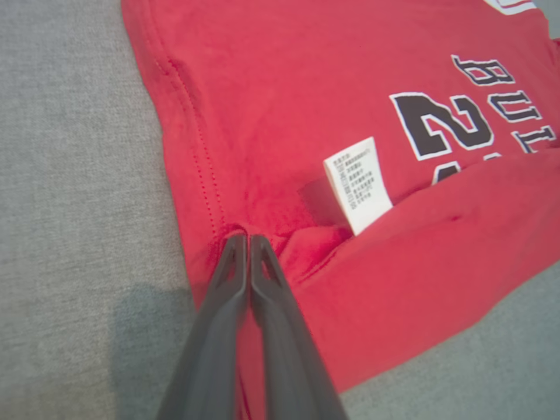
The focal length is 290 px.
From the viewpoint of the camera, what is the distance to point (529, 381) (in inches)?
6.83

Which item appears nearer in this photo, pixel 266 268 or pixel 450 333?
pixel 266 268

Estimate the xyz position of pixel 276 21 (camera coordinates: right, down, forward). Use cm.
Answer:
(-0.2, -10.7, 16.0)

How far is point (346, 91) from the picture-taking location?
163mm

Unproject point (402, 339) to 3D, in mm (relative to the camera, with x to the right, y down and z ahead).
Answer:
(52, 55, 130)

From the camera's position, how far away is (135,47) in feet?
0.420

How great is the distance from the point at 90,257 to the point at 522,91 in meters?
0.315

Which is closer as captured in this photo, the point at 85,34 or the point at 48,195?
the point at 48,195

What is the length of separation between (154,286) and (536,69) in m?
0.352

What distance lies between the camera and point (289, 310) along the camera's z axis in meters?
0.070

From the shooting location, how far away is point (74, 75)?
0.379 feet

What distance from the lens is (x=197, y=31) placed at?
135 millimetres

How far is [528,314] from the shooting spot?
0.182 metres

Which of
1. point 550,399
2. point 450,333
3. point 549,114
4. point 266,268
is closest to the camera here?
point 266,268

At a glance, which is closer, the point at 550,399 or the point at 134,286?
the point at 134,286

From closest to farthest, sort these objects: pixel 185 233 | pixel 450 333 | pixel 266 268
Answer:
pixel 266 268 → pixel 185 233 → pixel 450 333

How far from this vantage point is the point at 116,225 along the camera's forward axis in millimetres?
105

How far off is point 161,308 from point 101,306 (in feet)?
0.068

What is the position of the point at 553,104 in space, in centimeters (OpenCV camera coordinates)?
(23.0, -8.9, 25.2)

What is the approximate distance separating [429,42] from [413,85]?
54 mm

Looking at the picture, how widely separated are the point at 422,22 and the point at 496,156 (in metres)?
0.117

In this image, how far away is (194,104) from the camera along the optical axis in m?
0.117

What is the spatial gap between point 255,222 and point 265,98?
6.2 cm
